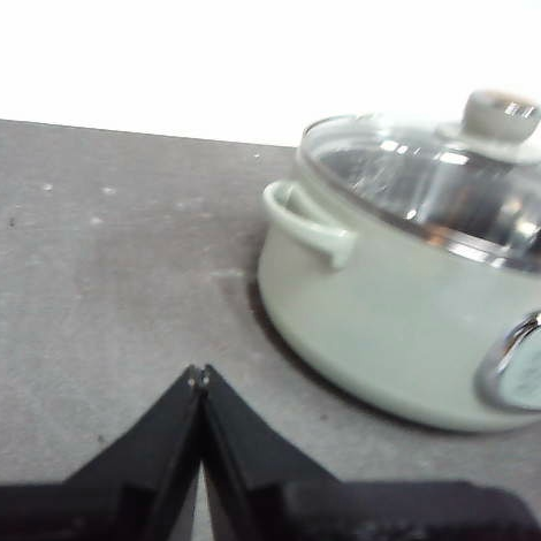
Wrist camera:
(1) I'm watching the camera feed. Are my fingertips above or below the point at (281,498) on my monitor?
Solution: Above.
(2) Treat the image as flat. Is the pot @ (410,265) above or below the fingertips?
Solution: Above.
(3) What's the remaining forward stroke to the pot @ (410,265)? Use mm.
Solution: Approximately 158 millimetres.
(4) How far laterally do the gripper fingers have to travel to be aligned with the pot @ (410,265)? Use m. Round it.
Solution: Right by 0.12 metres.
